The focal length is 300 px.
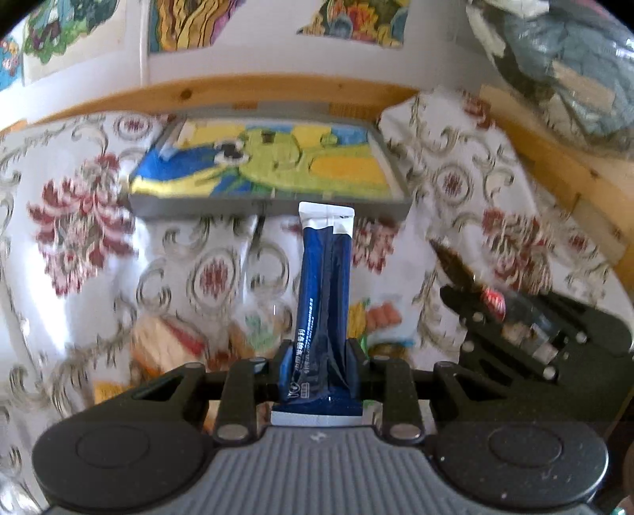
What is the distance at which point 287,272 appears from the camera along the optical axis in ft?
1.01

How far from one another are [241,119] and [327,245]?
0.41 m

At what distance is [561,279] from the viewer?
0.27m

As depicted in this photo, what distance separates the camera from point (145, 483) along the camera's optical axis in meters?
0.04

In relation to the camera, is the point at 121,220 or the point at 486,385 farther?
the point at 121,220

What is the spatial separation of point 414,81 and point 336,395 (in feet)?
2.31

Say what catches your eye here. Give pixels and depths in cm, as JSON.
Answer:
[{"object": "blue stick sachet", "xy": [323, 301], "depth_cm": 15.6}, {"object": "grey tray", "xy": [270, 206], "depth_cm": 32.5}, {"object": "wooden rail", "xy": [238, 93], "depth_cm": 43.8}]

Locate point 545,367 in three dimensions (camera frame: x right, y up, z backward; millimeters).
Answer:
(118, -48, -114)

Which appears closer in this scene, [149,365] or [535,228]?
[149,365]

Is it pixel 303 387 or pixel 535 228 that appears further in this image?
pixel 535 228

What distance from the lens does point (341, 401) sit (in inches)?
4.80

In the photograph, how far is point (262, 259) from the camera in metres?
0.32

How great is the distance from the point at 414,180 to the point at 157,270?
368 mm

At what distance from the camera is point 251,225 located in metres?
0.34

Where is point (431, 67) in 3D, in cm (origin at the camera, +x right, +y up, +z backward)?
(26.8, 49.8, -53.8)

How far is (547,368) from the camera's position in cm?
11.3

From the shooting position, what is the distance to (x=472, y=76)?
22.18 inches

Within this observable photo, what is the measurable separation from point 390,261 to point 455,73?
59.8 cm
